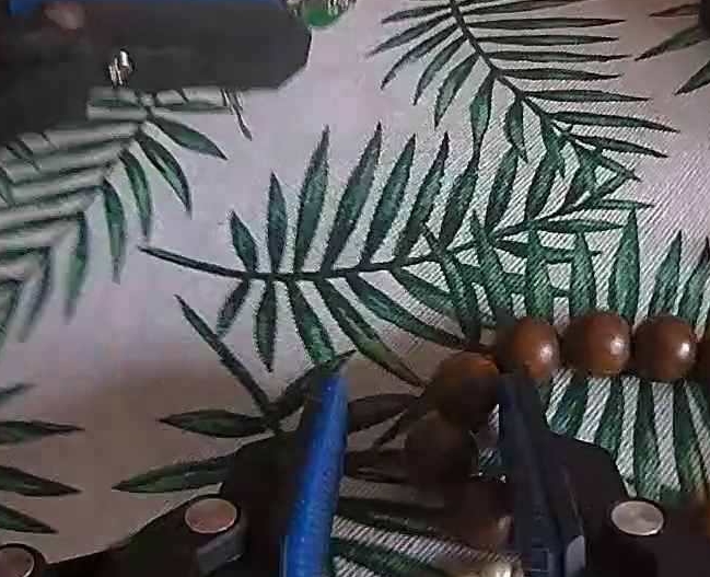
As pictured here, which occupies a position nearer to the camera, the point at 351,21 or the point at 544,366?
the point at 544,366

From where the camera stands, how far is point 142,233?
0.180 meters

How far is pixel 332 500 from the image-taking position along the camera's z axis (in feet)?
0.319

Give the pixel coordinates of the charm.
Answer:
(324, 13)

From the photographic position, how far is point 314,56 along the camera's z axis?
0.685ft

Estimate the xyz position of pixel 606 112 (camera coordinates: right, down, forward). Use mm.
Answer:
(68, -48, 170)

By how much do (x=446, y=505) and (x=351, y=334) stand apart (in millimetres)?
45

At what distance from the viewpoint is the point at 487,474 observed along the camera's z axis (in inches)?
4.73

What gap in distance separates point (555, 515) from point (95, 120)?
0.644ft

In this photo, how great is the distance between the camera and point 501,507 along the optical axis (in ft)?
0.363

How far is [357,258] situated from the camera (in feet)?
0.526

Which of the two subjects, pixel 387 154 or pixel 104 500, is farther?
pixel 387 154

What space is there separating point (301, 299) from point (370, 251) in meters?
0.020

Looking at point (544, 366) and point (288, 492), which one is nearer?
point (288, 492)

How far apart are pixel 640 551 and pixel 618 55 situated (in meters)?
0.158

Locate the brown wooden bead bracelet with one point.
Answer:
[630, 345]

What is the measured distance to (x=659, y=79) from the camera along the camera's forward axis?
0.572 feet

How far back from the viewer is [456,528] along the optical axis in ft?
0.377

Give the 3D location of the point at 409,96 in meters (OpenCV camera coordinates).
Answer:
(0.015, -0.055, 0.189)
